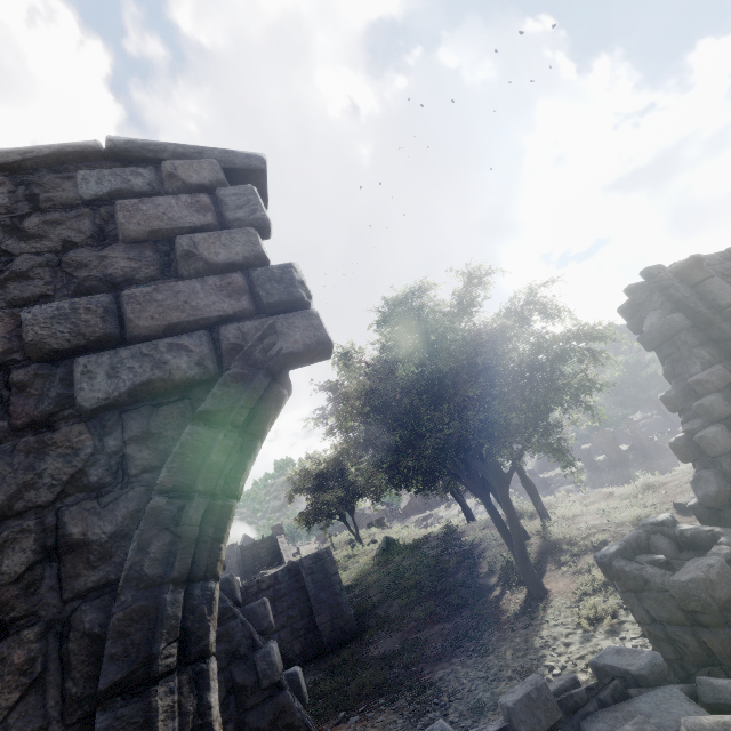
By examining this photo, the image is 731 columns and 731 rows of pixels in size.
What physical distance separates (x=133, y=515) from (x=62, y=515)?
0.29 m

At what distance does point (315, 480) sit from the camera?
31453mm

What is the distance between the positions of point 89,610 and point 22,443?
849mm

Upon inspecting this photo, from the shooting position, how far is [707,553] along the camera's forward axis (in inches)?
194

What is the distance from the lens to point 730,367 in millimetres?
6941

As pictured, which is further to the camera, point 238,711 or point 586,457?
point 586,457

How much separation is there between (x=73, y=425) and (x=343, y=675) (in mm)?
12189

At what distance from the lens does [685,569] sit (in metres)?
4.78

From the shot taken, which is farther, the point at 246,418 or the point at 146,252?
the point at 146,252

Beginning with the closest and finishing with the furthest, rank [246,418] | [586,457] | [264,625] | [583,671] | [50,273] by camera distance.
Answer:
[246,418], [50,273], [264,625], [583,671], [586,457]

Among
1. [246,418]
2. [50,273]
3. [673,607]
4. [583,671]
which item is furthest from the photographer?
[583,671]

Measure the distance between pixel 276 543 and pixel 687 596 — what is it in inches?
1649

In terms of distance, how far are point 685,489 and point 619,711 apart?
1332cm

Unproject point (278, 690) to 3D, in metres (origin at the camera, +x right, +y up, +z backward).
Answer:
(-0.91, -3.39, -3.81)

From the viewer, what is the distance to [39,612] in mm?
1432

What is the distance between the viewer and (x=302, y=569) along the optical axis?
14.0 meters

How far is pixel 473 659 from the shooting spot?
345 inches

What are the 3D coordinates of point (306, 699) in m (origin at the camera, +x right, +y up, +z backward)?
(-0.65, -3.71, -4.05)

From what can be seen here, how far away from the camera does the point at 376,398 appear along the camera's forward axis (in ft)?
34.6

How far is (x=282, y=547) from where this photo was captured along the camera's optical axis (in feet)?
115

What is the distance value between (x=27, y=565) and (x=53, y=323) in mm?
1206

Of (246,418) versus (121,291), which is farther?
(121,291)

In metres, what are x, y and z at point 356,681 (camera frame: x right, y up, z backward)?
(-0.22, -8.14, -9.42)
